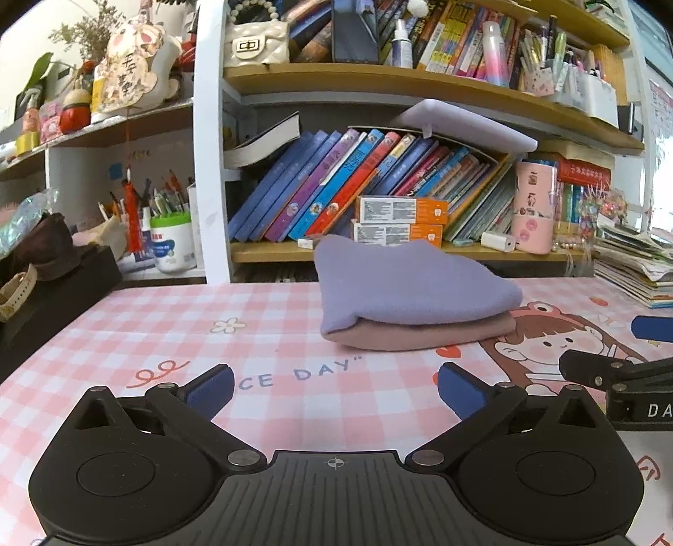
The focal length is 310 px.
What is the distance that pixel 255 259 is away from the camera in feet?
1.539

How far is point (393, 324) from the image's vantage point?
0.888ft

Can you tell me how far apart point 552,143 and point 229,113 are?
0.692m

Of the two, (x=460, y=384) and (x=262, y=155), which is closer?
(x=460, y=384)

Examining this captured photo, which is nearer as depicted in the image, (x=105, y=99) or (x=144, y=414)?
(x=144, y=414)

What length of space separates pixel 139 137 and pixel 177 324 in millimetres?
564

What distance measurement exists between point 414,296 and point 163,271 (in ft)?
1.479

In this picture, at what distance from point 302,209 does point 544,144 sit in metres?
0.576

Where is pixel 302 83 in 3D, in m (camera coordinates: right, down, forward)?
(-0.056, -0.339, 0.432)

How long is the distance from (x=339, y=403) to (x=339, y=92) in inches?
20.08

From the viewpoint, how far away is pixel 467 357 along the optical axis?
0.885ft

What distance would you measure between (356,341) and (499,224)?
43.4cm

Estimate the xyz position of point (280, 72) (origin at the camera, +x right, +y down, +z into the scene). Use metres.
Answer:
(-0.082, -0.319, 0.375)

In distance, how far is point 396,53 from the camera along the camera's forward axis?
0.400 meters

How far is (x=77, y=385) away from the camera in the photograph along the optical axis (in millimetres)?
206

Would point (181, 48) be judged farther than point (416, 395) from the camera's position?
Yes

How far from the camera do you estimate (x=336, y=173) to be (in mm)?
498

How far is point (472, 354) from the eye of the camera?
0.896 ft

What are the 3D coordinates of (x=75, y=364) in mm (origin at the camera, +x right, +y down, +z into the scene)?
(-272, 78, 235)

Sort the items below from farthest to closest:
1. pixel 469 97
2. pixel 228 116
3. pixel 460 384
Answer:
pixel 228 116 > pixel 469 97 > pixel 460 384

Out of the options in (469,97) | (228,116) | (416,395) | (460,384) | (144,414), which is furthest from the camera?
(228,116)

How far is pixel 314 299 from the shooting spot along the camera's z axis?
405 mm

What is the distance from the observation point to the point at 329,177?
1.632ft
